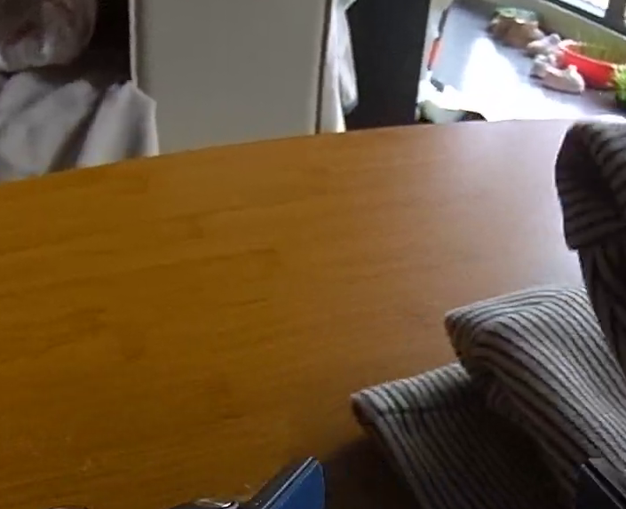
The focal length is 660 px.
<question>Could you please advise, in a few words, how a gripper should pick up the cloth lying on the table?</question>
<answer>Pinch a loose edge gently.</answer>
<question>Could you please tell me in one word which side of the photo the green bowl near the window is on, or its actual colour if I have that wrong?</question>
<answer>Red</answer>
<question>Estimate the camera's range to the table at 91,303.</question>
<answer>Around 11.1 inches</answer>
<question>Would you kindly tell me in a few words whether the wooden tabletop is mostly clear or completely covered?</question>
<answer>It is mostly clear.</answer>
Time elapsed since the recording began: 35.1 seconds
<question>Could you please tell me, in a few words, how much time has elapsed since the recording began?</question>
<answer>35.1 seconds</answer>
